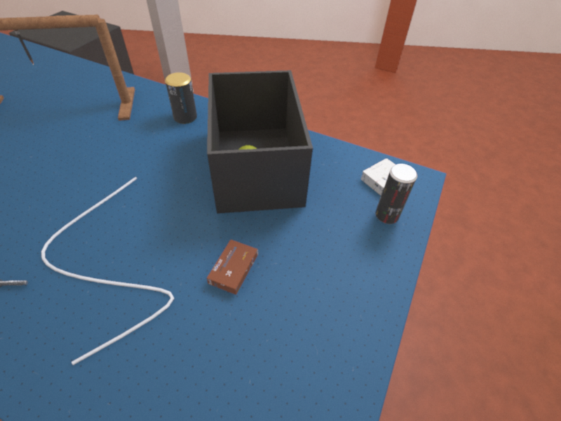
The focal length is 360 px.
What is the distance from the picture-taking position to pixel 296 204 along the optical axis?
2.630ft

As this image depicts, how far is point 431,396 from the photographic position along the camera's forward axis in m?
1.340

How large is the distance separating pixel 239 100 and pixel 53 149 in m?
0.492

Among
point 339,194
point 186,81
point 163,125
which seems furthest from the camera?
point 163,125

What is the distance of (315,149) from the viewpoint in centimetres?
94.9

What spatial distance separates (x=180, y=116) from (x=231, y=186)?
1.202 feet

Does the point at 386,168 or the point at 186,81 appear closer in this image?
the point at 386,168

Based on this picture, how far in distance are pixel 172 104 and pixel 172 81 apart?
0.215 feet

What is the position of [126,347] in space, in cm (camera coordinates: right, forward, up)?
(-25.6, 59.6, -22.8)

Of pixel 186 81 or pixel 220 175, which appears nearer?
pixel 220 175

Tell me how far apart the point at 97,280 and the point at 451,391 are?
4.340 feet

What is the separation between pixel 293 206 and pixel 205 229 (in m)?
0.199

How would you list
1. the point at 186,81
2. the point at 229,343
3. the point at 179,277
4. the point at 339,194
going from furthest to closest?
the point at 186,81 → the point at 339,194 → the point at 179,277 → the point at 229,343

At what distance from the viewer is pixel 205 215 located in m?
0.788

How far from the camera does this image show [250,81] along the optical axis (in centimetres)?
88.1

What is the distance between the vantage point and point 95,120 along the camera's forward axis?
3.296 feet

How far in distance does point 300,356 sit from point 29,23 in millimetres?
963

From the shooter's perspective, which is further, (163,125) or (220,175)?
(163,125)

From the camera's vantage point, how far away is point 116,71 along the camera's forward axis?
38.10 inches

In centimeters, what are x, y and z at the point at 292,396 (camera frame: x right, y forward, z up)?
(1.9, 55.4, -28.7)

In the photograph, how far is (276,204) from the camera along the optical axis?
2.603 ft

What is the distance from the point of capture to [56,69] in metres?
1.180

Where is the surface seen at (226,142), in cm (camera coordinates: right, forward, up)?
(-14.4, 95.1, 18.0)
